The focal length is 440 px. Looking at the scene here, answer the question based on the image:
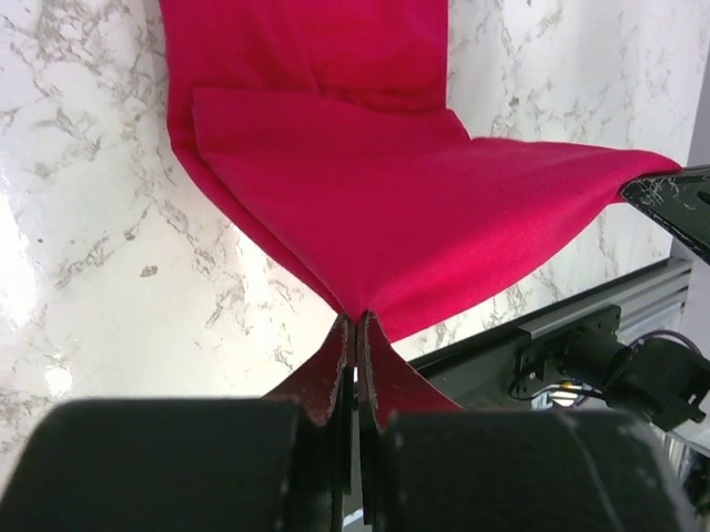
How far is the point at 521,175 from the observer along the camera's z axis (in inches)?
8.34

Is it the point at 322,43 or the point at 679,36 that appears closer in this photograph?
the point at 322,43

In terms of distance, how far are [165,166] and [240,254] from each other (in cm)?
7.4

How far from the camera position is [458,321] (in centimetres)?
43.7

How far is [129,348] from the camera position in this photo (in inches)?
11.07

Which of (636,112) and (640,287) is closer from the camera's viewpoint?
(636,112)

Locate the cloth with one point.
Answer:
(399, 188)

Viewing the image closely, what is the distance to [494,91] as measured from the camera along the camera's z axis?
382 mm

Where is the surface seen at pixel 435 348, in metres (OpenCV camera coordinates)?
(0.073, 0.080, 0.429)

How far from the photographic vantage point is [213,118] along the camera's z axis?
0.252 metres

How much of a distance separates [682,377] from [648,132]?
29.3 centimetres

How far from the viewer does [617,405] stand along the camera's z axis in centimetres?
46.6

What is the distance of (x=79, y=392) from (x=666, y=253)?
2.390 feet

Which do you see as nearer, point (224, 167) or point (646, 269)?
point (224, 167)

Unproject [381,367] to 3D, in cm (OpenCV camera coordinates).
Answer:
(0.4, 2.1, 9.3)

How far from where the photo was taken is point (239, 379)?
1.078ft

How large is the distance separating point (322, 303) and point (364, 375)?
0.261 meters

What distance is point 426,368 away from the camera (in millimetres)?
432
